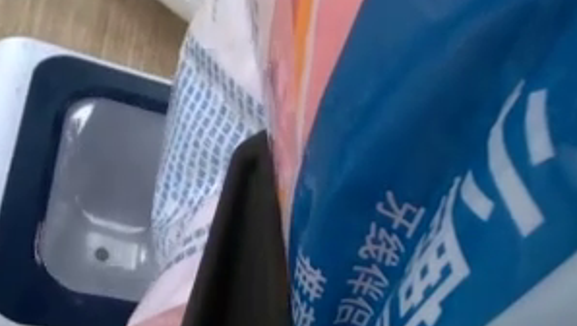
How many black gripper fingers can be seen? One black gripper finger can be seen.
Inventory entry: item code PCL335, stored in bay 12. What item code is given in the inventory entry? The item code is PCL335.
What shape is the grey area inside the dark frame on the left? It is roughly a rectangle with rounded corners.
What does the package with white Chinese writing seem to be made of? Thin, glossy plastic film
In terms of distance from the camera, by what margin does the spot located at (6,243) exceed point (548,260) in cm? Digits only. 10
Guess how far point (22,152) is from the lens. Measure in cm. Digits only. 16
